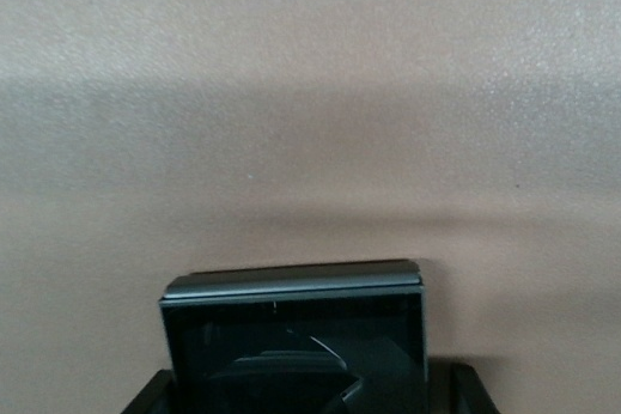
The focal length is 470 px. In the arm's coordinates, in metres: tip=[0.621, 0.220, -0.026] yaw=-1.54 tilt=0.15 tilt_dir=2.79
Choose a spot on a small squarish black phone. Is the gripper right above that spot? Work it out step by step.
Small squarish black phone: pixel (297, 383)
Spot straight below the gripper: (319, 378)
Error right in the picture: about -0.001 m
Error up in the picture: about 0.021 m
Picture right, in the arm's axes = (cos(yaw), sin(yaw)) = (cos(-1.54), sin(-1.54)) = (0.031, -1.000)
Picture up, in the arm's axes = (-sin(yaw), cos(yaw)) = (1.000, 0.031)
Move = error right * picture right + error up * picture up = -0.001 * (0.031, -1.000) + 0.021 * (1.000, 0.031) = (0.021, 0.002) m
New position = tip + move = (0.621, 0.220) + (0.021, 0.002) = (0.642, 0.222) m
Distance to move = sqrt(0.021^2 + 0.002^2) = 0.021 m
Lined up (within 0.02 m)? 0.021 >= 0.02, so no
